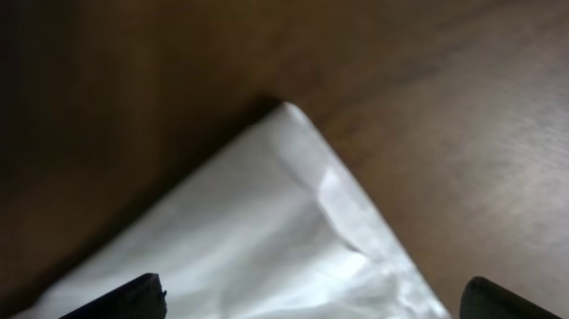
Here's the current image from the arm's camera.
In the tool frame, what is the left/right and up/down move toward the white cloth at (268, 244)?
24 mm to the left; 33 mm down.
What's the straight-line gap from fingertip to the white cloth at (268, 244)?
About 78 mm.
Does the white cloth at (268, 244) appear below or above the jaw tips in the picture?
Above.
